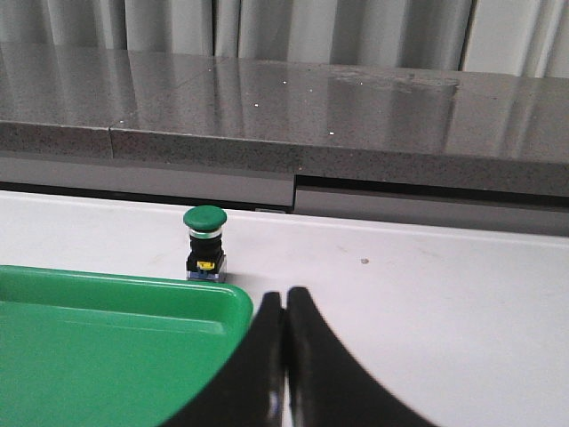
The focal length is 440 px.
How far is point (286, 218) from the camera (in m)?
0.55
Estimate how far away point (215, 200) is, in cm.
57.2
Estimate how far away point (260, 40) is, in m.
1.00
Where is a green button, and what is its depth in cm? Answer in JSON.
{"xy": [202, 218], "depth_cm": 38.2}
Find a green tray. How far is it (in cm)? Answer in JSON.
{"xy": [101, 349], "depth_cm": 34.1}
